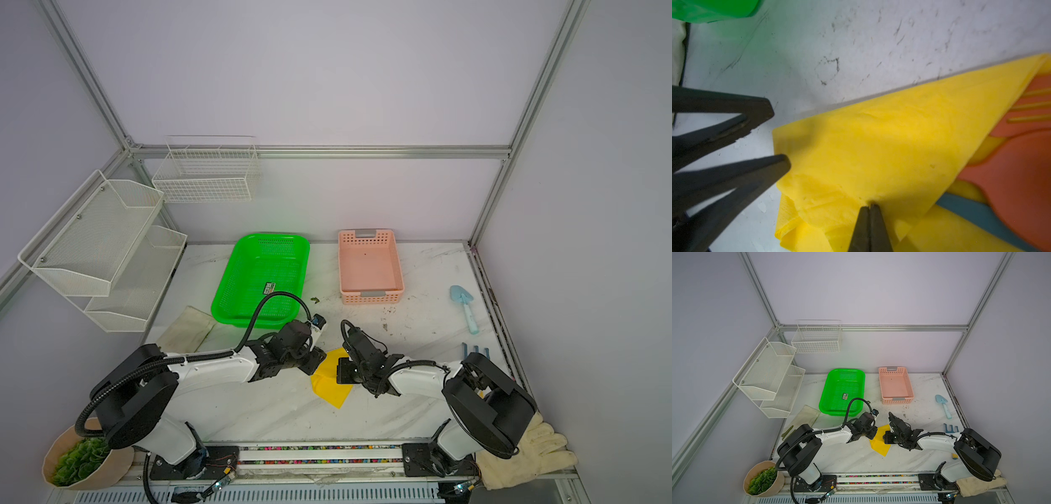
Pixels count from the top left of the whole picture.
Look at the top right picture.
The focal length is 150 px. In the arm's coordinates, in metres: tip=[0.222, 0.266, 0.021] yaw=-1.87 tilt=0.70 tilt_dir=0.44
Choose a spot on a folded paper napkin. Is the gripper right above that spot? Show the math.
Folded paper napkin: at (865, 149)
Spot straight below the gripper: (869, 212)
Error right in the image: about 0.002 m
Error up in the image: about 0.038 m
Image right, in the arm's axes = (cos(yaw), sin(yaw)) = (cos(-1.87), sin(-1.87)) = (-0.295, -0.956)
Image up, in the arm's axes = (-sin(yaw), cos(yaw)) = (0.956, -0.295)
Move = error right * image right + error up * image up = 0.002 * (-0.295, -0.956) + 0.038 * (0.956, -0.295) = (0.036, -0.013) m
Target = tip + move = (0.222, 0.266) + (0.036, -0.013) = (0.258, 0.253) m
Distance to move = sqrt(0.036^2 + (-0.013)^2) = 0.038 m
Lined up (within 0.02 m)? 0.038 >= 0.02, so no
